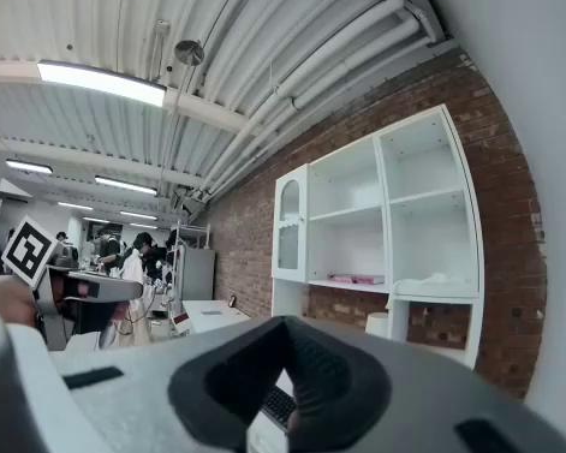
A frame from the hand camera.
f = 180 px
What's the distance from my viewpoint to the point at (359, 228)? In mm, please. 934
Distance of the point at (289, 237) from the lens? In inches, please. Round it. 40
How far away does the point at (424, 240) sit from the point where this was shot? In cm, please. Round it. 66
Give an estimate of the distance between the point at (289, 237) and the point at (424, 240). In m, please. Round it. 0.68
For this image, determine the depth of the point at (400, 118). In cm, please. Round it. 86
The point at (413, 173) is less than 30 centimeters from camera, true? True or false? False
